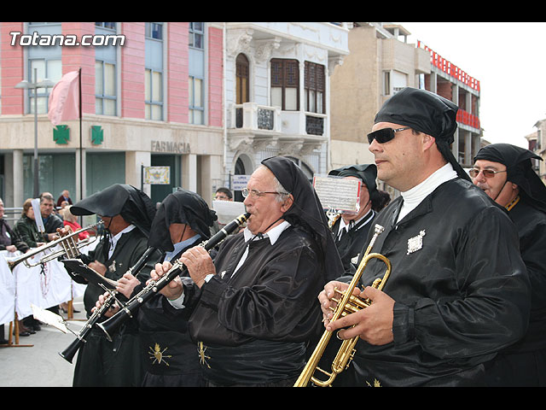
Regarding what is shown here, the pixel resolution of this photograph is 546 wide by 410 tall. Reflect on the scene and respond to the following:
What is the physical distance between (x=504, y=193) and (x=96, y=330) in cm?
319

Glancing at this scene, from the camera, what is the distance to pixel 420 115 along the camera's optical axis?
103 inches

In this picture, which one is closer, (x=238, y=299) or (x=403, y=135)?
(x=403, y=135)

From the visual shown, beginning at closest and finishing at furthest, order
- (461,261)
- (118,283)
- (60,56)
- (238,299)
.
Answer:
(461,261)
(238,299)
(118,283)
(60,56)

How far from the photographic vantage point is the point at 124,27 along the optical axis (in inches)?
871

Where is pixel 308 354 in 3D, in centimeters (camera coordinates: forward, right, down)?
(368, 21, 89)

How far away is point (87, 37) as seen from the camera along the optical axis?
2091 cm

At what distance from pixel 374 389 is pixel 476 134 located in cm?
5628

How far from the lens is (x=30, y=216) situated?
10.2 metres

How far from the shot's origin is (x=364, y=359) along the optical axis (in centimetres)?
274

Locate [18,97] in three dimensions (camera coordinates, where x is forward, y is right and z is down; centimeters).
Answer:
(2108, -872, -367)

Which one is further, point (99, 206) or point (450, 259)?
point (99, 206)

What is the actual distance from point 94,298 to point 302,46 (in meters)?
23.8

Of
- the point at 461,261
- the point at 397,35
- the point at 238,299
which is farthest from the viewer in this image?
the point at 397,35

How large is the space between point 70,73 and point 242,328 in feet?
59.4

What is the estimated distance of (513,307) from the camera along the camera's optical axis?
2.22 m

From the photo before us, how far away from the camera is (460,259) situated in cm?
238

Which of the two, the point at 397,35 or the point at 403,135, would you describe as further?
the point at 397,35

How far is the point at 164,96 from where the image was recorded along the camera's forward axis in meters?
23.7

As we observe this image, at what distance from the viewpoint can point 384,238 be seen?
2752mm

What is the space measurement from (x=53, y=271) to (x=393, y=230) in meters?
8.42

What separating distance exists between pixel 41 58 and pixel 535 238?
67.7 feet

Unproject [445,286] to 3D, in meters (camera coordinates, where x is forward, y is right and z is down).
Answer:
(2.40, 0.67, 0.32)
